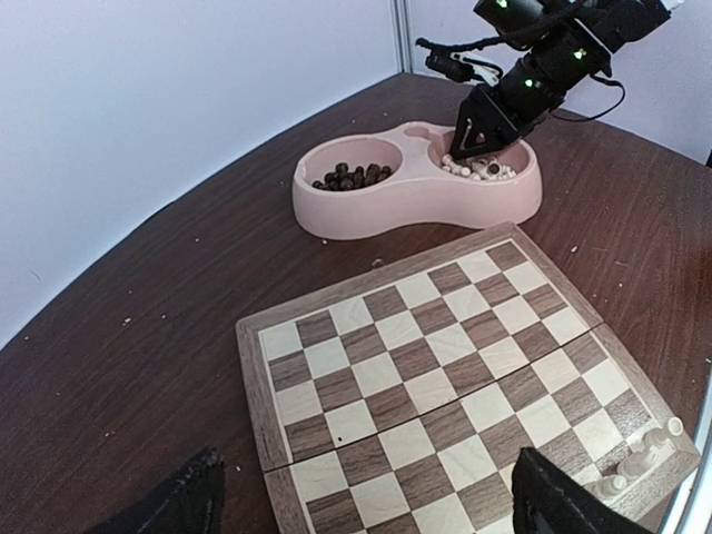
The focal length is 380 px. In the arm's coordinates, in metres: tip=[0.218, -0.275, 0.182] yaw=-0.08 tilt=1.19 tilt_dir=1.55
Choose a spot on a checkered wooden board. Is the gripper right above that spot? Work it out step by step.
Checkered wooden board: at (402, 384)
Going straight down, the gripper lands at: (402, 525)
Error right in the image ~ 0.003 m
Error up in the image ~ 0.101 m
Image right, in the arm's axes = (cos(yaw), sin(yaw)) = (cos(-0.08), sin(-0.08)) = (0.997, -0.080)
Image up, in the arm's axes = (-sin(yaw), cos(yaw)) = (0.080, 0.997)
Move = error right * image right + error up * image up = 0.003 * (0.997, -0.080) + 0.101 * (0.080, 0.997) = (0.011, 0.100) m
Target = tip + move = (0.218, -0.275) + (0.011, 0.100) = (0.229, -0.175) m
Length of the move = sqrt(0.011**2 + 0.100**2) = 0.101 m
Lined up (within 0.02 m)? 0.101 >= 0.02, so no
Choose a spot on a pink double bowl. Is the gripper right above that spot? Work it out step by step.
Pink double bowl: at (421, 194)
Going straight down, the gripper lands at: (402, 525)
Error right in the image ~ 0.035 m
Error up in the image ~ 0.310 m
Image right, in the arm's axes = (cos(yaw), sin(yaw)) = (cos(-0.08), sin(-0.08)) = (0.997, -0.080)
Image up, in the arm's axes = (-sin(yaw), cos(yaw)) = (0.080, 0.997)
Move = error right * image right + error up * image up = 0.035 * (0.997, -0.080) + 0.310 * (0.080, 0.997) = (0.060, 0.306) m
Target = tip + move = (0.218, -0.275) + (0.060, 0.306) = (0.278, 0.031) m
Length of the move = sqrt(0.060**2 + 0.306**2) = 0.312 m
Lined up (within 0.02 m)? 0.312 >= 0.02, so no
